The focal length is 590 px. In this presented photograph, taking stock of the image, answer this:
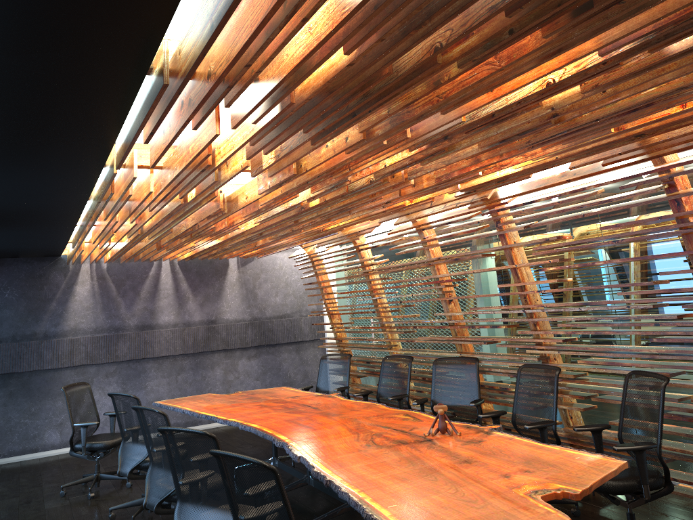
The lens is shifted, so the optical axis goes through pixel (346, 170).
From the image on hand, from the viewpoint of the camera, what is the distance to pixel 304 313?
11.6m

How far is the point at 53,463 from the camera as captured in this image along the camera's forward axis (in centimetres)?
863

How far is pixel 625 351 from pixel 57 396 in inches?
333

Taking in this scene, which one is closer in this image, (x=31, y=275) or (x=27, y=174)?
(x=27, y=174)

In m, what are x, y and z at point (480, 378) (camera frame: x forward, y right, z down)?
(7.25, 1.64, 2.54)

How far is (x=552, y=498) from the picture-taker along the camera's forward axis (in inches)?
129

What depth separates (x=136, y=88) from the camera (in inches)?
116

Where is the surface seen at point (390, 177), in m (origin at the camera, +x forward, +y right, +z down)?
(5.33, 0.40, 0.05)

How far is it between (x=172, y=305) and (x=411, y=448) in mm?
7024

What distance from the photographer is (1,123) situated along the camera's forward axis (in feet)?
10.8

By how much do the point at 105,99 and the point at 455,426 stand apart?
3.94 meters

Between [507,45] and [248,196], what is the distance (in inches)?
142

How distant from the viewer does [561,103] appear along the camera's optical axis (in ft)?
11.1

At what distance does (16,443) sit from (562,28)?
10053 mm

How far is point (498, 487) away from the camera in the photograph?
11.3ft

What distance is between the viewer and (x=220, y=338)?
423 inches

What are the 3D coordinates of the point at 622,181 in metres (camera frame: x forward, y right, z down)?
(6.25, 2.91, 0.11)

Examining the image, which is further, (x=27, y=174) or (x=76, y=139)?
(x=27, y=174)

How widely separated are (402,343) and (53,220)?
19.1 feet

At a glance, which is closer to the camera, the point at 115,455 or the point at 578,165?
the point at 578,165

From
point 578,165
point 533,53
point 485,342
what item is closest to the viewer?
point 533,53

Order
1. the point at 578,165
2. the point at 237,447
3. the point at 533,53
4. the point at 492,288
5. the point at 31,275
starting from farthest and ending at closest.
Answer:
the point at 31,275 → the point at 237,447 → the point at 492,288 → the point at 578,165 → the point at 533,53

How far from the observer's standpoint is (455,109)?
3.27 metres
